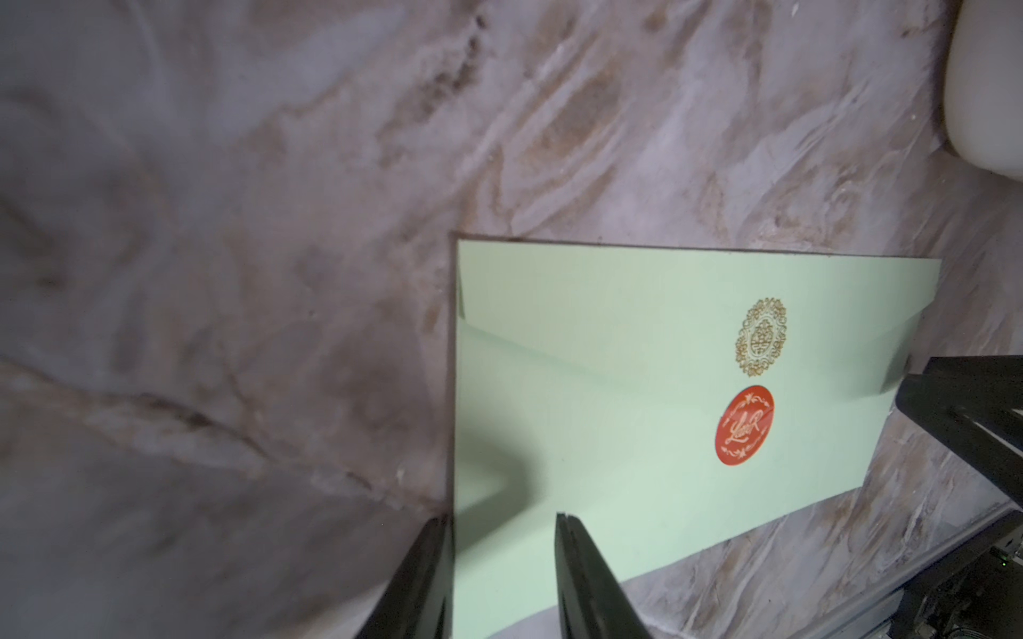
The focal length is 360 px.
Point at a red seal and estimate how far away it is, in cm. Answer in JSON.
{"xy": [747, 418], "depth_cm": 13.5}
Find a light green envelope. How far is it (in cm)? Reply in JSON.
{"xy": [598, 374], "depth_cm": 10.2}
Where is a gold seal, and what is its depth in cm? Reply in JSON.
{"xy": [762, 336], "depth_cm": 12.7}
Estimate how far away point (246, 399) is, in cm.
7.0
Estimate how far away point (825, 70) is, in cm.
10.8
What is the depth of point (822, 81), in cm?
10.8
